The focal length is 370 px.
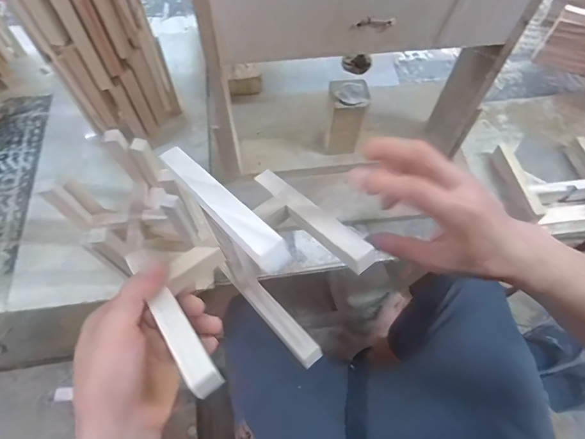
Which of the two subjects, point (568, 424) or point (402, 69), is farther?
point (568, 424)

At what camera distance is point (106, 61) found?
1.660 ft

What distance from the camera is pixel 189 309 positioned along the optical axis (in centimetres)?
30.3

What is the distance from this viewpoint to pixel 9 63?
74.3cm

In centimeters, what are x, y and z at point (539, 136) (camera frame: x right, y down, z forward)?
(48.5, -16.3, 72.5)

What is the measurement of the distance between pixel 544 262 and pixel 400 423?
29.7 cm

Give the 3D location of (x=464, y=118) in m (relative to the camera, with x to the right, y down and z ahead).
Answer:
(0.269, -0.158, 0.578)

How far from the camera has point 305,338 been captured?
32.2 centimetres

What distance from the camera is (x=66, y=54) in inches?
19.00

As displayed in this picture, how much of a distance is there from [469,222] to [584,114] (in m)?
0.665

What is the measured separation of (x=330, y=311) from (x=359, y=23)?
0.933m

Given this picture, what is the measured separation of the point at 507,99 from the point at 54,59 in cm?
81.3

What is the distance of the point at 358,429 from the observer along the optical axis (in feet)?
1.628

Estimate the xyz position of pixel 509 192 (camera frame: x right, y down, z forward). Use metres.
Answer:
(0.377, -0.046, 0.644)

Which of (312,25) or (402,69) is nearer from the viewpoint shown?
(312,25)

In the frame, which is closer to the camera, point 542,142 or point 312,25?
point 312,25

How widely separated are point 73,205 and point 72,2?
24.1cm

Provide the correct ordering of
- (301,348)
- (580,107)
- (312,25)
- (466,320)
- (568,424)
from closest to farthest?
1. (301,348)
2. (312,25)
3. (466,320)
4. (580,107)
5. (568,424)

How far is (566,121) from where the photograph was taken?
2.394 feet

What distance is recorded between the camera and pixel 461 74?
1.792ft

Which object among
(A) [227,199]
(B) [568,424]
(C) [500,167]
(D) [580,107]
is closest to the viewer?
(A) [227,199]

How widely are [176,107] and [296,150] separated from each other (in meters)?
0.237

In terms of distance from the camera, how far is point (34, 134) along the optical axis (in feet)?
2.290
